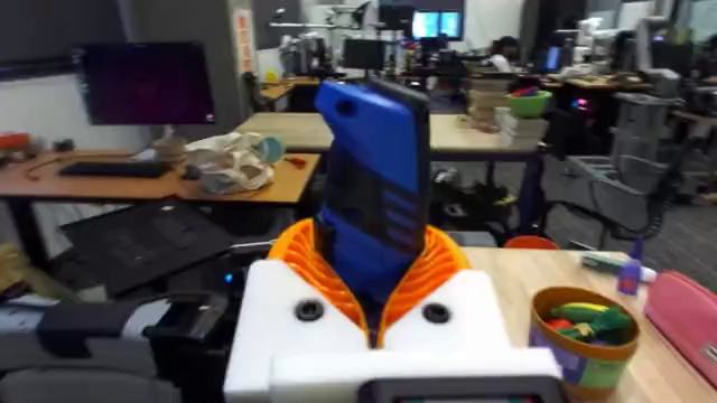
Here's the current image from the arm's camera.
Order the surface at (513, 48) and the surface at (633, 93) by distance to the camera: which is closest?

The surface at (633, 93)

depth from camera for the surface at (500, 59)

About 5.61 m

distance camera the surface at (494, 115)

About 2.58 m

Is it the surface at (420, 31) or the surface at (205, 334) that's farther from the camera?

The surface at (420, 31)

